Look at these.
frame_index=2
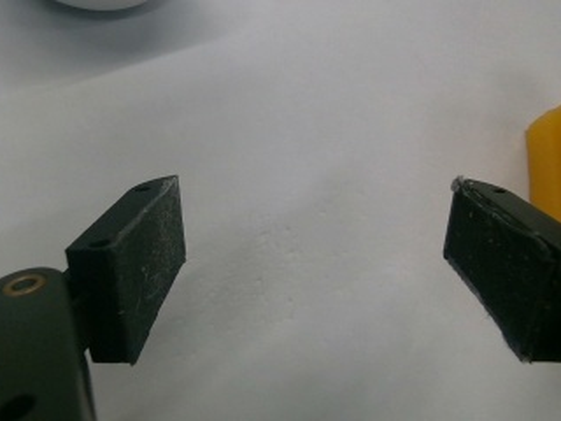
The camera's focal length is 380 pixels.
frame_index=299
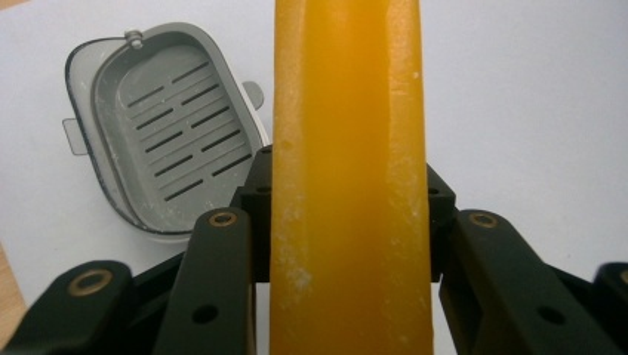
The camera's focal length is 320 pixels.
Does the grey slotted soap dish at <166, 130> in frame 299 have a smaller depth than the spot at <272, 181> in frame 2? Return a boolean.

false

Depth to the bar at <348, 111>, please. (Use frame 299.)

7 centimetres

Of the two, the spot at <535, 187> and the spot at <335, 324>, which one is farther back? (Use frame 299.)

the spot at <535, 187>

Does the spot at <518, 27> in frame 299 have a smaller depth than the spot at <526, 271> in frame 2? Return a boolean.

false

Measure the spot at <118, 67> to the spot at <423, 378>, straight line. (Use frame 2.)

18 centimetres

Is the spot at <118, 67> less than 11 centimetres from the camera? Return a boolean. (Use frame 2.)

false

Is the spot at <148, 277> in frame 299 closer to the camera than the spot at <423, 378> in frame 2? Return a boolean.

true

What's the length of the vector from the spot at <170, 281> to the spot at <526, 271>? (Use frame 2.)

8 centimetres

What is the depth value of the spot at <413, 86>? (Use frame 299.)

7 centimetres

